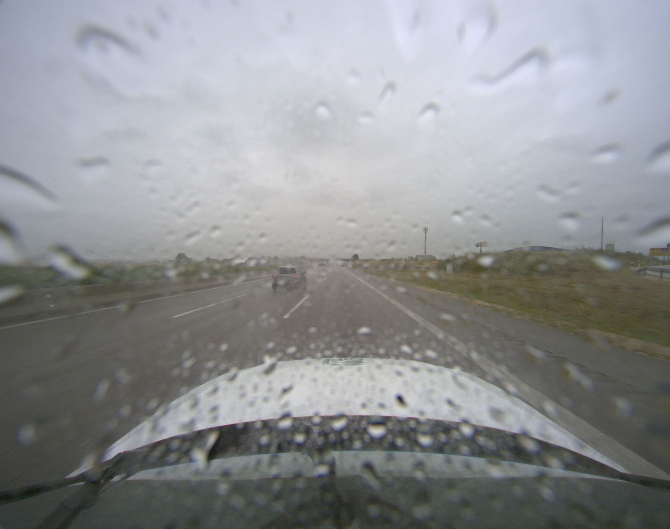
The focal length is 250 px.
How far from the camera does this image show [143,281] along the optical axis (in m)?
13.0

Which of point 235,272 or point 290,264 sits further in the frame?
point 235,272

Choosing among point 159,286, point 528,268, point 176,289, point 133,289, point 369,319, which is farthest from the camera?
point 528,268

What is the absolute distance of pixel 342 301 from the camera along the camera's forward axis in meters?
10.2

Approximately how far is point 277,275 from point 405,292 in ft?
23.0

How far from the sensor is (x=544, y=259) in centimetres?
2642

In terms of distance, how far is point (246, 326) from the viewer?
6.06 m

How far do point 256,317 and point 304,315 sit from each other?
4.51ft

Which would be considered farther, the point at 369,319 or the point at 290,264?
the point at 290,264

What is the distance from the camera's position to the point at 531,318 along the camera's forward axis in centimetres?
693

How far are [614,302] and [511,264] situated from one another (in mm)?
28477

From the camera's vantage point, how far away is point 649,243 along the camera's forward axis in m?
57.2

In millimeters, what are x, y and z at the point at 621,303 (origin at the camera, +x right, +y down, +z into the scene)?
(10053, 1407, 8933)

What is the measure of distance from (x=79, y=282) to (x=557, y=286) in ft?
73.6

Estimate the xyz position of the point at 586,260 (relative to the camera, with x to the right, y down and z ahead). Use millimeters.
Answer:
(25069, -259, 25471)

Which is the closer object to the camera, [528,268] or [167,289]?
[167,289]

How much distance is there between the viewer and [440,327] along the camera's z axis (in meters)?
5.83

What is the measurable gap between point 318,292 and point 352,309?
5.68 m

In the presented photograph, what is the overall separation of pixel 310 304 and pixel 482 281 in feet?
47.7

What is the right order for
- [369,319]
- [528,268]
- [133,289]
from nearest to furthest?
[369,319] → [133,289] → [528,268]

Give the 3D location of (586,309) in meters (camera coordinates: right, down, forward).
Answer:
(8.98, 1.66, 9.11)

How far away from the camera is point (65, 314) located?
8.01 meters

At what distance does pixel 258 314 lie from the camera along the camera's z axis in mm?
7590
